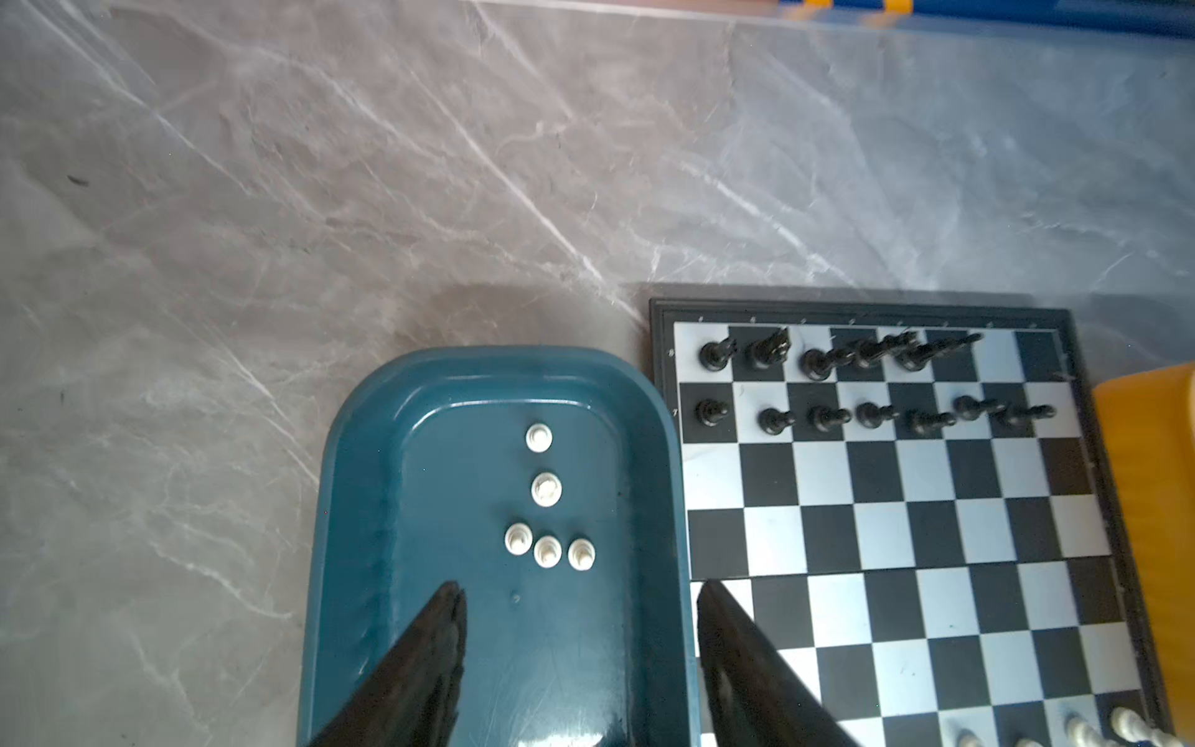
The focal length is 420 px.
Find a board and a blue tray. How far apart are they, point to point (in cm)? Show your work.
Board: at (927, 564), depth ≈ 25.6 cm
Blue tray: at (579, 667), depth ≈ 23.7 cm
Offset across the image ≈ 21.8 cm
Depth offset = 25.6 - 23.7 = 1.9 cm
Straight-line distance = √(offset across the image² + depth offset²) = √(21.8² + 1.9²) = 21.9 cm
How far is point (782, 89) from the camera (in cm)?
34.0
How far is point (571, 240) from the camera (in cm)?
29.2
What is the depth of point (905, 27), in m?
0.371
